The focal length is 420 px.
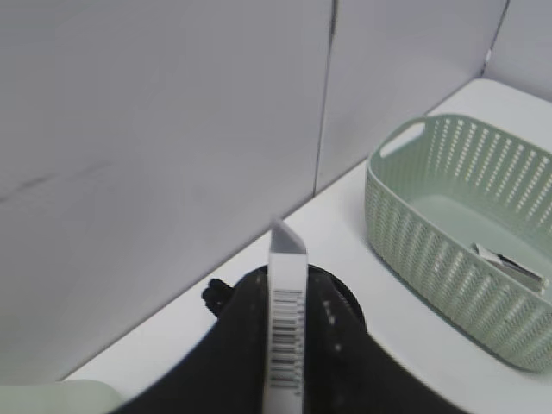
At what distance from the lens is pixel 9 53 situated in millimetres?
182

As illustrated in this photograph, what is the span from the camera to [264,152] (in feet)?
1.155

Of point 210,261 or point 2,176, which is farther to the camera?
point 210,261

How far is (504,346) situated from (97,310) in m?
0.296

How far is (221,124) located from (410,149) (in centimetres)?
20.5

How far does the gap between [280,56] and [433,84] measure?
310 millimetres

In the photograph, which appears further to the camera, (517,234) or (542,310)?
(517,234)

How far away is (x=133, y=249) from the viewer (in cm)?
29.8

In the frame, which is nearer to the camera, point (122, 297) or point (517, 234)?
point (122, 297)

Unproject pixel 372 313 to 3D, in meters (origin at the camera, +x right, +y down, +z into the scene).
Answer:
(0.080, 0.101, 0.353)

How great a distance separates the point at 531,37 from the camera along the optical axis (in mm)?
579

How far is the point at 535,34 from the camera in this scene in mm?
574

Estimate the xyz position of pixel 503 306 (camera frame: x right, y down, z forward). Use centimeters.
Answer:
(15.4, 7.8, 29.1)

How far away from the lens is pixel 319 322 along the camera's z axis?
0.299 ft

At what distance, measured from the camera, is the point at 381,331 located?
0.341 metres

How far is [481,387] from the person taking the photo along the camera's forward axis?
1.022 ft

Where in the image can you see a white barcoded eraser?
(286, 346)

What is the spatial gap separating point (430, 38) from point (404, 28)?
71 millimetres
